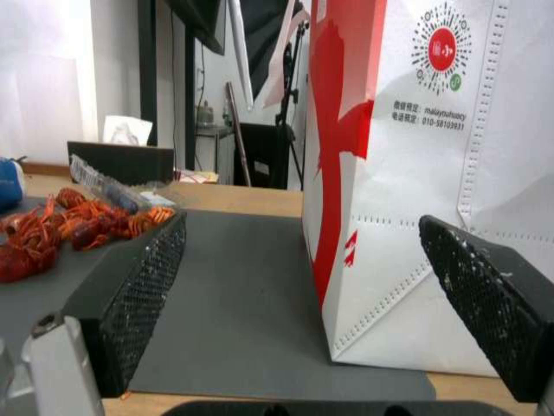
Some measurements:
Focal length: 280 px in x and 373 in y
farther target (the surface at (369,227), the surface at (158,31)) = surface at (158,31)
estimated 3D distance, the surface at (158,31) to the surface at (70,95) (mm) = 381
more remote of the surface at (70,95) and the surface at (33,318) = surface at (70,95)
